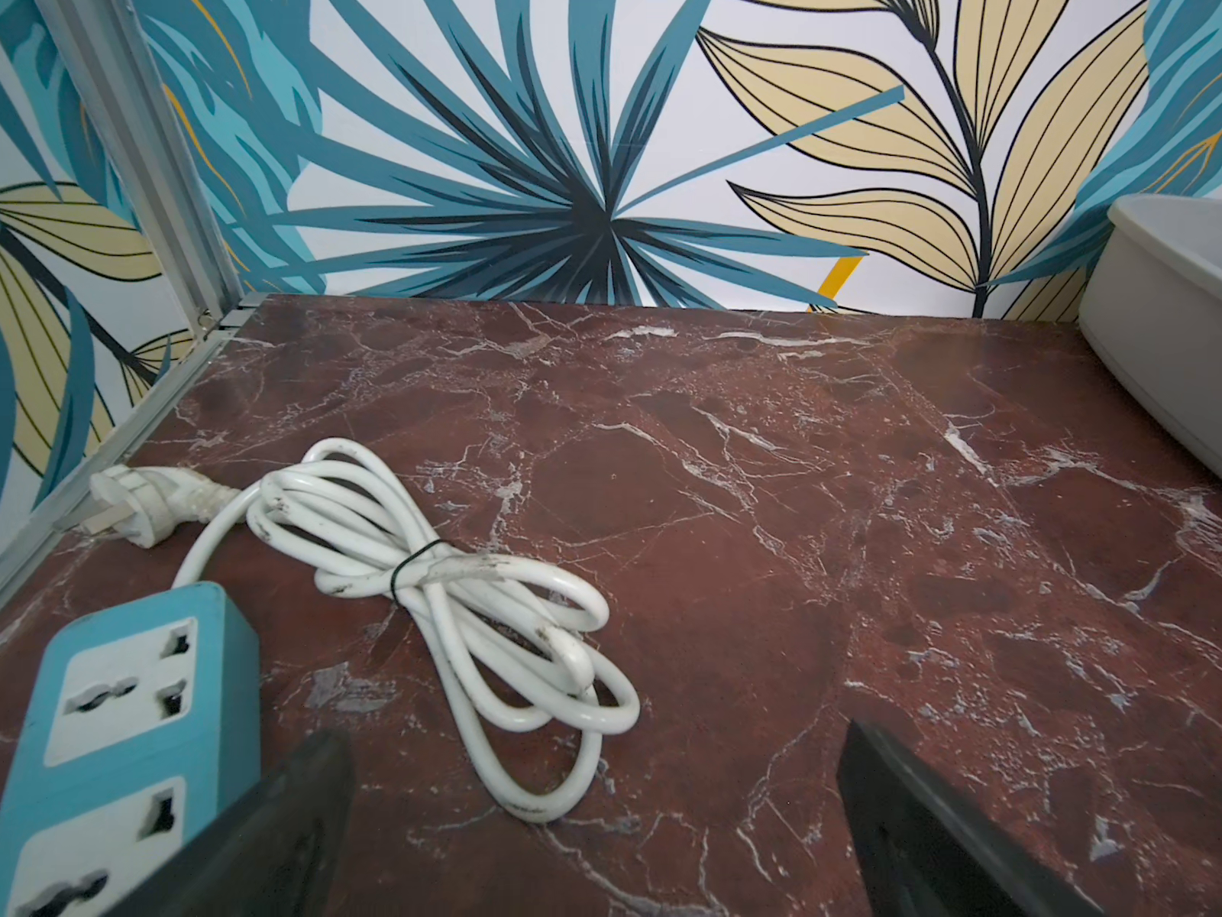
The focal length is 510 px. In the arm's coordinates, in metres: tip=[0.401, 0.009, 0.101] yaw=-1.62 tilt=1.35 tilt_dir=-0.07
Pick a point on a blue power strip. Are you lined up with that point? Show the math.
Blue power strip: at (141, 730)
Where the gripper would land if lowered straight down: (571, 885)
Offset right in the picture ~ -0.125 m
Offset up in the picture ~ 0.025 m
Picture right, in the arm's axes = (cos(yaw), sin(yaw)) = (cos(-1.62), sin(-1.62)) = (-0.049, -0.999)
Picture up, in the arm's axes = (-sin(yaw), cos(yaw)) = (0.999, -0.049)
Move = offset right * picture right + offset up * picture up = -0.125 * (-0.049, -0.999) + 0.025 * (0.999, -0.049) = (0.031, 0.124) m
New position = tip + move = (0.401, 0.009) + (0.031, 0.124) = (0.432, 0.133) m
Length of the move = sqrt(0.031**2 + 0.124**2) = 0.128 m
Lined up (within 0.02 m)? 0.128 >= 0.02, so no
